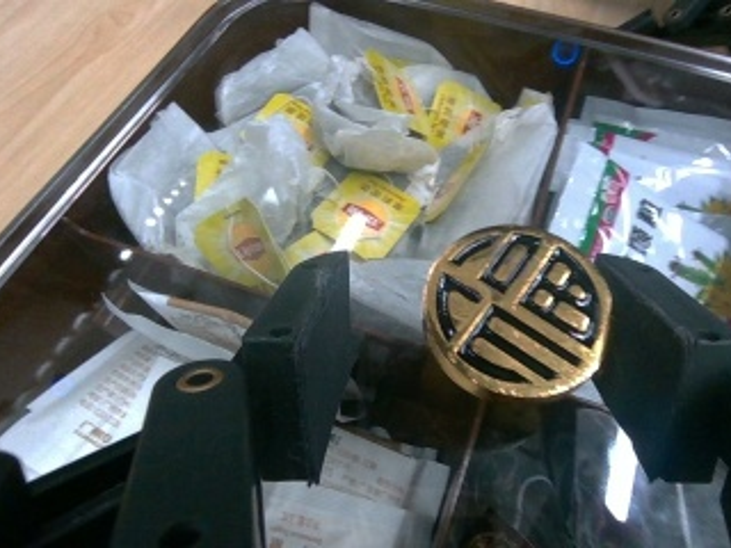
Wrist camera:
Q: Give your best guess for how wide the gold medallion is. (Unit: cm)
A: 2.7
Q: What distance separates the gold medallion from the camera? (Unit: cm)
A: 7.5
